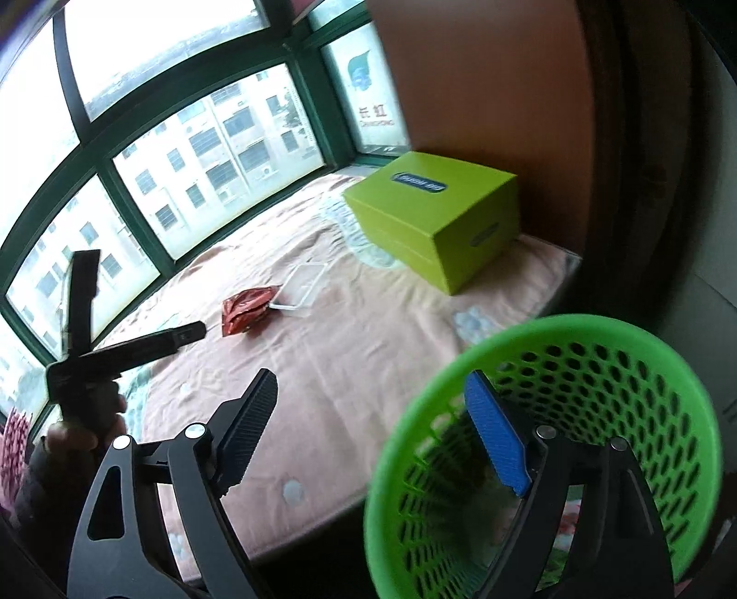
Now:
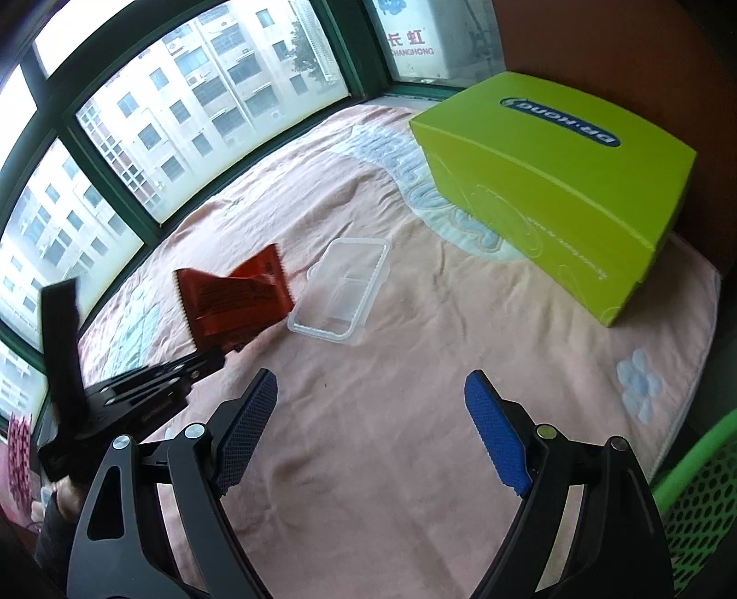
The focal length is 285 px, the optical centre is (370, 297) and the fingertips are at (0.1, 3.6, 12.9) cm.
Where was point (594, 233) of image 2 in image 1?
[417, 240]
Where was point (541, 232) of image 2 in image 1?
[404, 248]
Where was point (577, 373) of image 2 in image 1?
[424, 319]
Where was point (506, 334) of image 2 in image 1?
[385, 304]
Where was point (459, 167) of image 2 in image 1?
[365, 218]
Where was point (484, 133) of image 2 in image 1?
[373, 199]
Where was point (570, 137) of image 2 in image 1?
[416, 192]
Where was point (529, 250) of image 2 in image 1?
[407, 262]
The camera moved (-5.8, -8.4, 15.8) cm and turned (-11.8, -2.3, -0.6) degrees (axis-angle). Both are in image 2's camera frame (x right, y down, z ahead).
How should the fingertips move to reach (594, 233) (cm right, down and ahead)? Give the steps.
In image 1: (417, 240)
Lens distortion: too large to triangulate
Depth ≈ 11.0 cm
Right of the camera ≈ 11.6 cm
Down from the camera ≈ -3.3 cm
Offset = (right, down, depth) − fingertips = (11.6, -3.3, 11.0) − (0.1, 3.6, 12.9) = (11.5, -6.9, -1.9) cm
If I closed now, would that point be between the fingertips? no
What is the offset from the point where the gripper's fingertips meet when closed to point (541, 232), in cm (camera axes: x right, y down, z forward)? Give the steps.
In image 1: (404, 248)
Lens distortion: too large to triangulate
Depth ≈ 15.6 cm
Right of the camera ≈ 11.0 cm
Down from the camera ≈ -4.2 cm
Offset = (right, down, depth) − fingertips = (11.0, -4.2, 15.6) − (0.1, 3.6, 12.9) = (10.9, -7.8, 2.7) cm
If I closed now, would that point be between the fingertips? no
